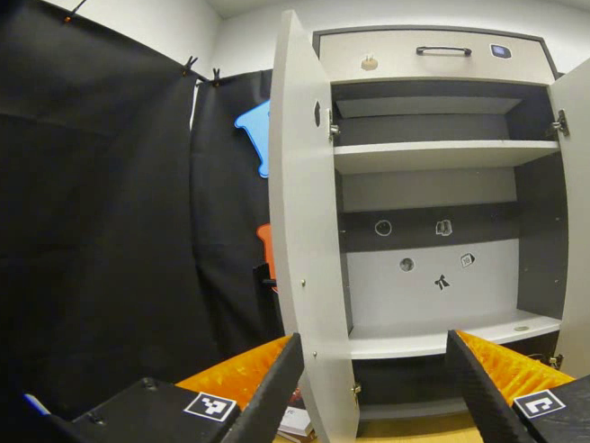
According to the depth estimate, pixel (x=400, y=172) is 26.5 inches from the camera.
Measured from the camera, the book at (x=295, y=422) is 21.4 inches away.
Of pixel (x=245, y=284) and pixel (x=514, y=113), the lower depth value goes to pixel (x=514, y=113).
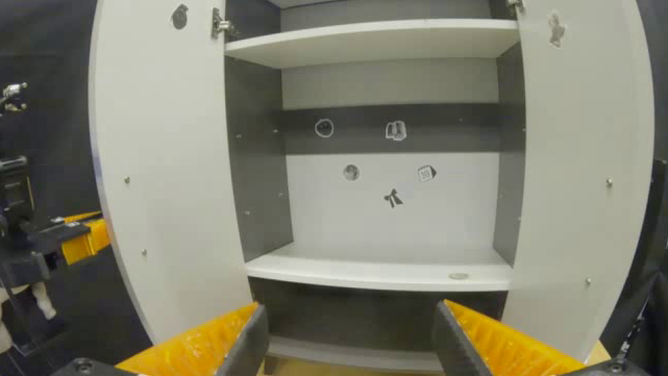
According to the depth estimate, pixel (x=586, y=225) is 9.9 inches from the camera.
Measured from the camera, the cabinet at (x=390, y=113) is 31.9 inches away.
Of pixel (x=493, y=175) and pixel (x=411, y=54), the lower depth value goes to pixel (x=411, y=54).
